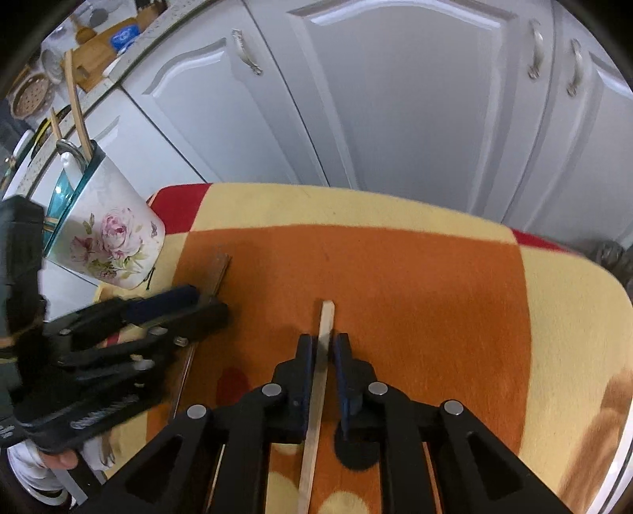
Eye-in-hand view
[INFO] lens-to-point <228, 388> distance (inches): 5
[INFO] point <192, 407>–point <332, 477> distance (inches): 3
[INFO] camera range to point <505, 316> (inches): 4
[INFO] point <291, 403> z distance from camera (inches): 3
